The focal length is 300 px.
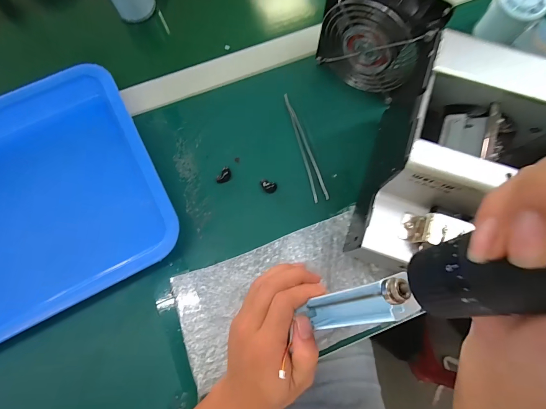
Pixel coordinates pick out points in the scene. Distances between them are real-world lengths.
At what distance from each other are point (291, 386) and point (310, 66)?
0.368 meters

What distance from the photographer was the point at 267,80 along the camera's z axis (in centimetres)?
38.9

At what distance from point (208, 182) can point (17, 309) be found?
1.212 ft

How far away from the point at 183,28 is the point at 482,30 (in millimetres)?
437

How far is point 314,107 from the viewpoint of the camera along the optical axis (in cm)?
38.6

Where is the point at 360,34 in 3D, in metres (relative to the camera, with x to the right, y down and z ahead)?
(0.095, -0.185, 0.329)

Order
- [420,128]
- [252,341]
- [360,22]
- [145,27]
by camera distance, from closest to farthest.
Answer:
1. [420,128]
2. [252,341]
3. [360,22]
4. [145,27]

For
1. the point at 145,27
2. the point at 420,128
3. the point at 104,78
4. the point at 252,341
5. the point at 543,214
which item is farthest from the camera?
the point at 145,27

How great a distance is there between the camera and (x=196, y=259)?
0.344 m

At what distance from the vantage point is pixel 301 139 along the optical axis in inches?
14.60

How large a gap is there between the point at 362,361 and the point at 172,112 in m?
0.468

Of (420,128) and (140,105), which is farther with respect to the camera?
(140,105)

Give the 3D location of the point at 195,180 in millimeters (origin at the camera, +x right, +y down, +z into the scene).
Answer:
(-94, -29, 366)

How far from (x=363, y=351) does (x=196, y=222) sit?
351 millimetres

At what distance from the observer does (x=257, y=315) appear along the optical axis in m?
0.254

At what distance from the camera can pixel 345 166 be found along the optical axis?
1.207ft

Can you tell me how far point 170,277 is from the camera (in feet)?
1.105

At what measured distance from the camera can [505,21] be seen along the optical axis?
0.374 m

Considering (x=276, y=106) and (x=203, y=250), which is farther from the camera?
(x=276, y=106)

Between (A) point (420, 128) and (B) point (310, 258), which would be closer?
(A) point (420, 128)

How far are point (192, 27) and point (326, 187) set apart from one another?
367mm

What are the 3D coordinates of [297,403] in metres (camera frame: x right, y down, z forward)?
(0.034, 0.280, 0.427)

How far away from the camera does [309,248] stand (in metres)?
0.336
